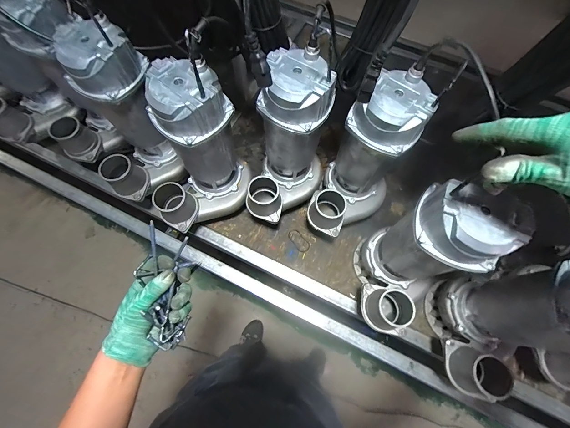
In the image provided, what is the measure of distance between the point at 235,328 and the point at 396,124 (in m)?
1.31

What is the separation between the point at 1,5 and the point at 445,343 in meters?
1.05

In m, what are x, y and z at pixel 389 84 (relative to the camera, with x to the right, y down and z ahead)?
(0.172, -0.214, 0.430)

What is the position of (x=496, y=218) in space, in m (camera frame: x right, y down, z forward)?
(0.283, 0.006, 0.347)

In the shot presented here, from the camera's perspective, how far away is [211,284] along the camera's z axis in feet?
5.05

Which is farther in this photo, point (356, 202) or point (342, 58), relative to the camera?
point (356, 202)

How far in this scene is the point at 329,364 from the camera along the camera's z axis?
1324 millimetres

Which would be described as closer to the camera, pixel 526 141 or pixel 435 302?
pixel 526 141

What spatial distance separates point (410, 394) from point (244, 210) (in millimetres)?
1277

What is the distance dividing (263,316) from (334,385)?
491 mm

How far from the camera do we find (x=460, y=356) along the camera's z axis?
1.751 feet

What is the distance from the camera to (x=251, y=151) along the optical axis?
79.8cm

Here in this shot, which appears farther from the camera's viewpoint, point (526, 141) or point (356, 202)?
point (356, 202)

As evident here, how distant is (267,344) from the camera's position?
133.0 cm

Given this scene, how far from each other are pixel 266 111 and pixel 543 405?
0.91 metres

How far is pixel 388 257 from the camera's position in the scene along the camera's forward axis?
1.866ft

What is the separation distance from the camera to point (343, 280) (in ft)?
2.25

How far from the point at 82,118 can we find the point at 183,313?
2.264 feet

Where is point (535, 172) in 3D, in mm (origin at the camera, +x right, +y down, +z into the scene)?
(243, -40, 251)

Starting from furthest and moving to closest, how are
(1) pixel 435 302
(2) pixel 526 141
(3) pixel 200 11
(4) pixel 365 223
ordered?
1. (4) pixel 365 223
2. (1) pixel 435 302
3. (3) pixel 200 11
4. (2) pixel 526 141

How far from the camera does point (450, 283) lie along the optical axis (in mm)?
630

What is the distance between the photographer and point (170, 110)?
1.315 ft

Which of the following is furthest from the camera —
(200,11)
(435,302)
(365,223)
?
(365,223)
